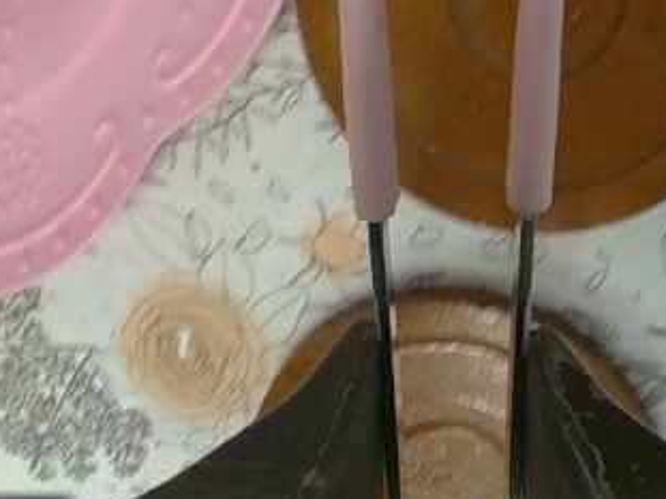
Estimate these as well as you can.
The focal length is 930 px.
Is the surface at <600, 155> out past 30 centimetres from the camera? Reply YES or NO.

NO

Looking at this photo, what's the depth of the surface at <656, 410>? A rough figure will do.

23 centimetres

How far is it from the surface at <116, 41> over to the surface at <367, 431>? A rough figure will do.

16 centimetres

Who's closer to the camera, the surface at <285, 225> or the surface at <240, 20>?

the surface at <240, 20>

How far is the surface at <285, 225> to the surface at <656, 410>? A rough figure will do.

11 centimetres

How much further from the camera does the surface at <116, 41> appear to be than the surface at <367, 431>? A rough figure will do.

13 centimetres

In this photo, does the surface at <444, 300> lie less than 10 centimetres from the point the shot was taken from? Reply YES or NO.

NO

